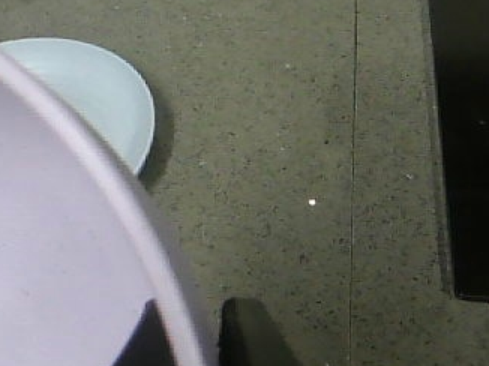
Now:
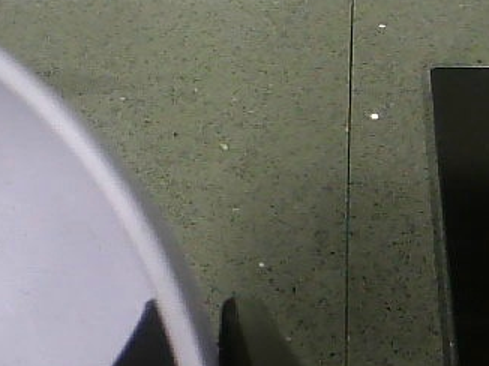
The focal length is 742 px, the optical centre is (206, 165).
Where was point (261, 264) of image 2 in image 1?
[288, 65]
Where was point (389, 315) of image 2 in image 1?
[388, 92]
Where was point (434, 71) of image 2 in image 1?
out of view
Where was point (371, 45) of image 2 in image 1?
out of view
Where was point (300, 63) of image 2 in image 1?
out of view
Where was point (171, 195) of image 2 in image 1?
[214, 25]
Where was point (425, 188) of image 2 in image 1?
[417, 13]
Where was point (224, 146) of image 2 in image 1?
out of view
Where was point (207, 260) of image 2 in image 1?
[246, 64]
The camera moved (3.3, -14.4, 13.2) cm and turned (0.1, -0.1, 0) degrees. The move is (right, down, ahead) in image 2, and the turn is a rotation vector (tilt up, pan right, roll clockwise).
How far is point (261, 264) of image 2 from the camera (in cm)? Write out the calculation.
In image 1: (288, 65)
Lens distortion: small
With the camera's turn undone = (288, 65) rotated by (-0.1, 0.1, 0) degrees = (289, 66)
Disparity in y = 66 − 264 = -198 px
Pixels from centre = 66 − 165 = -99 px
Depth = (focal length × move down − pixels from centre × move ahead) ÷ disparity = (742 × (-14.4) − (-99) × 13.2) ÷ (-198) = (-10684.8 − (-1306.8)) ÷ (-198) = -9378 ÷ (-198) = 47.4 cm
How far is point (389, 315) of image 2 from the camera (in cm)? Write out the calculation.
In image 1: (388, 92)
Lens distortion: small
With the camera's turn undone = (388, 92) rotated by (-0.1, 0.1, 0) degrees = (389, 93)
Disparity in y = 93 − 315 = -222 px
Pixels from centre = 93 − 165 = -72 px
Depth = (focal length × move down − pixels from centre × move ahead) ÷ disparity = (742 × (-14.4) − (-72) × 13.2) ÷ (-222) = (-10684.8 − (-950.4)) ÷ (-222) = -9734.4 ÷ (-222) = 43.8 cm
